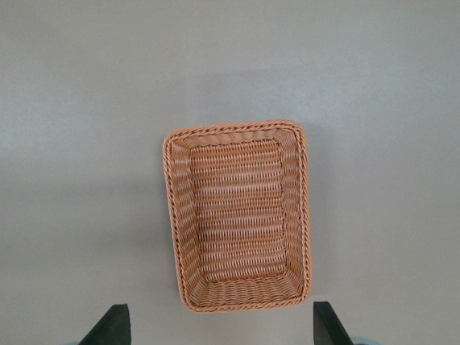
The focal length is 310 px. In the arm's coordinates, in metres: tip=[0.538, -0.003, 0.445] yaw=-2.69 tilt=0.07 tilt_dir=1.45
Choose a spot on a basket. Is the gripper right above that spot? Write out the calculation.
Basket: at (236, 177)
Where the gripper would land: (243, 185)
Gap right in the picture ≈ -0.015 m
Gap up in the picture ≈ 0.016 m
Picture right, in the arm's axes = (cos(yaw), sin(yaw)) = (cos(-2.69), sin(-2.69)) = (-0.900, -0.436)
Picture up, in the arm's axes = (-sin(yaw), cos(yaw)) = (0.436, -0.900)
Move = gap right × picture right + gap up × picture up = -0.015 × (-0.900, -0.436) + 0.016 × (0.436, -0.900) = (0.020, -0.008) m
New position = tip + move = (0.538, -0.003) + (0.020, -0.008) = (0.558, -0.011) m
Distance to move = √(0.020² + (-0.008)²) = 0.022 m
Lined up (within 0.02 m)? 0.022 ≥ 0.02, so no
